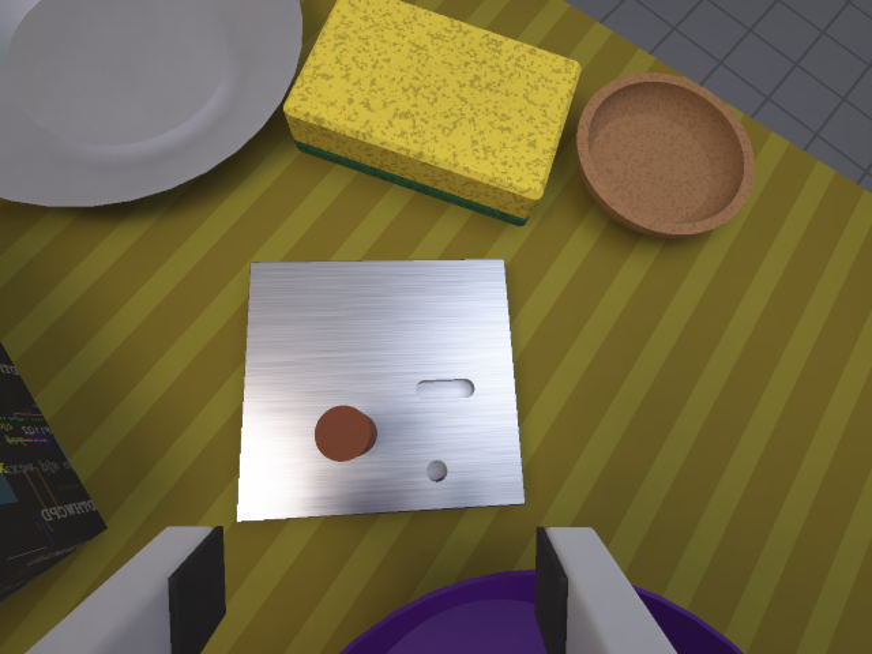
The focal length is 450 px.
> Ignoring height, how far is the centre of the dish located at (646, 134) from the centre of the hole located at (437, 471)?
roughly 0.15 meters
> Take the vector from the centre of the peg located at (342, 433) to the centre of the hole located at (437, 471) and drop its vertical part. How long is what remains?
roughly 0.03 meters
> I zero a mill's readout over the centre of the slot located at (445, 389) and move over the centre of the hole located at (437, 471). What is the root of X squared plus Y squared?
roughly 0.03 meters
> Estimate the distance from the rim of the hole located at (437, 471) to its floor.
roughly 0.01 meters
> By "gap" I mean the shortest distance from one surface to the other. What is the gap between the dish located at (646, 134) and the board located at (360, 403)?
roughly 0.04 meters
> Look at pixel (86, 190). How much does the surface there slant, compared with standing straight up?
roughly 70 deg
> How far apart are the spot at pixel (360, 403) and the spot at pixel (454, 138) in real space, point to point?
roughly 0.10 meters
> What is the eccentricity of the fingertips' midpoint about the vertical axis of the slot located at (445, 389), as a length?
roughly 0.05 meters
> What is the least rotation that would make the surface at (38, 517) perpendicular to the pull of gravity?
roughly 90 deg
